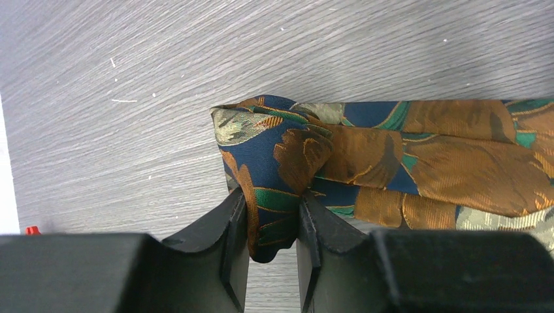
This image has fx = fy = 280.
Camera distance of the surface at column 535, row 43 in centimetres? A rough figure will do.
13 centimetres.
What is the depth value of the surface at column 401, row 66 in centimetres? A rough figure will do.
16 centimetres.
Checking: how far is the surface at column 535, row 43 from the surface at column 289, row 118 in centimetres? A rough figure will do.
12 centimetres.
Pick the nearer of the surface at column 354, row 156 and the surface at column 289, row 118.
The surface at column 289, row 118.
